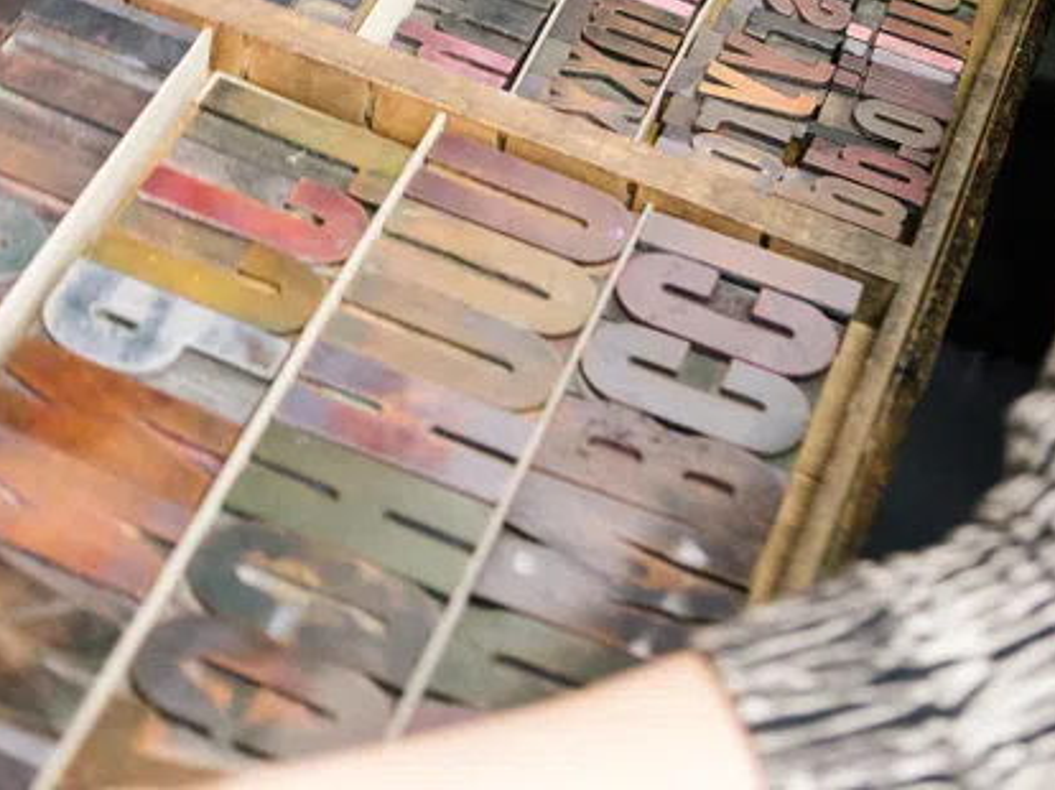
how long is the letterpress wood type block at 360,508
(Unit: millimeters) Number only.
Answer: 67
